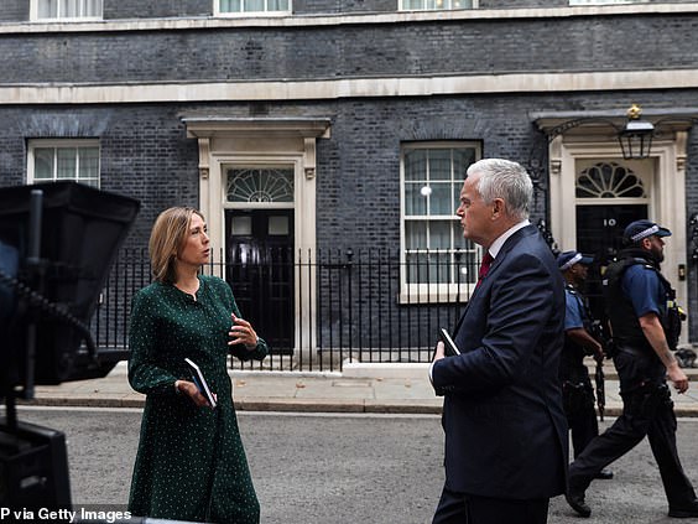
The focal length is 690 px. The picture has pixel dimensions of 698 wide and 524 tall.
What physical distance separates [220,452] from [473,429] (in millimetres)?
1176

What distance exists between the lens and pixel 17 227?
1.53 meters

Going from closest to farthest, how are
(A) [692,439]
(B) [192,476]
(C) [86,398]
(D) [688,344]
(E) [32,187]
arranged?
(E) [32,187] → (B) [192,476] → (A) [692,439] → (C) [86,398] → (D) [688,344]

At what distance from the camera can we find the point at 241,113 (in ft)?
40.0

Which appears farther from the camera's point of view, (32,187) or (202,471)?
(202,471)

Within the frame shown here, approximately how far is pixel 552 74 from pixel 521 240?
10.1 m

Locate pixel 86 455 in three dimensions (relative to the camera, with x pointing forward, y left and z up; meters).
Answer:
(6.29, 2.38, -1.75)

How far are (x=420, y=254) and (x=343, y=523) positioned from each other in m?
7.75

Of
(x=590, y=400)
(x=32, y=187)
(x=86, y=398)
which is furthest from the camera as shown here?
(x=86, y=398)

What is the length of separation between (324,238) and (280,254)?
2.68 ft

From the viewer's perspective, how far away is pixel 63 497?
1.60 meters

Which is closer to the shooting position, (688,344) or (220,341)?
(220,341)

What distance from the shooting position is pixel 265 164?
12.3 metres

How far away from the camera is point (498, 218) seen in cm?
260

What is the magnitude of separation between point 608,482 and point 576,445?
1.30ft

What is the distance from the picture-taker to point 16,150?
12.3 meters

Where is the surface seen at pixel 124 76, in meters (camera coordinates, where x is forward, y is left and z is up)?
(12.30, 3.99, 3.29)

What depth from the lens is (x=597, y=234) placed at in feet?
39.3

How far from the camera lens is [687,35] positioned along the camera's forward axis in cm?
1167

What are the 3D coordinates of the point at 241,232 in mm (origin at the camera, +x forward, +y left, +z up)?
(12382, 1913, 531)

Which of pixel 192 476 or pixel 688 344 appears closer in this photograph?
pixel 192 476

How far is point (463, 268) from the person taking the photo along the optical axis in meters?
12.0

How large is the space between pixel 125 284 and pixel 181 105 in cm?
331
